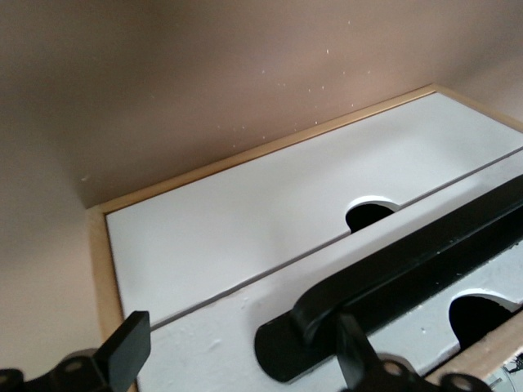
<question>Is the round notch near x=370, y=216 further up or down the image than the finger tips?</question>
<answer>Up.</answer>
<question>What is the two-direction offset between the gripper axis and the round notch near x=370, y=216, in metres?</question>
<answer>0.086 metres right; 0.045 metres up.</answer>
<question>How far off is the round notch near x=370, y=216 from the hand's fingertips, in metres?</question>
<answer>About 0.117 metres.</answer>
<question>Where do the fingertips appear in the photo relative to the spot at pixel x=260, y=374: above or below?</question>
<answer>Above.</answer>
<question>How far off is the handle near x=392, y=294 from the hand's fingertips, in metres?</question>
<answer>About 0.077 metres.</answer>
